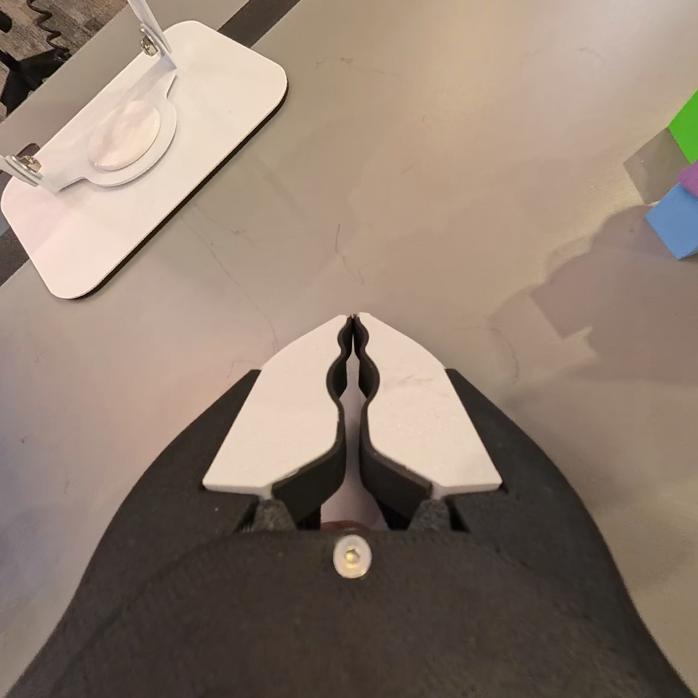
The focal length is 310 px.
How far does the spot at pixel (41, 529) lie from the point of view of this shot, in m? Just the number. 0.175
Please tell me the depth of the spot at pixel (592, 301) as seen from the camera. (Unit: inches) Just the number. 5.3
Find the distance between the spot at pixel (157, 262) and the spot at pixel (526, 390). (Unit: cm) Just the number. 23.0
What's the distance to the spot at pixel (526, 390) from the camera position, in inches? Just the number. 5.3
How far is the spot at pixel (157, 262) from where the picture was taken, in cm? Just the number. 20.5
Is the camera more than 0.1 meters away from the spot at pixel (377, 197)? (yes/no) Yes
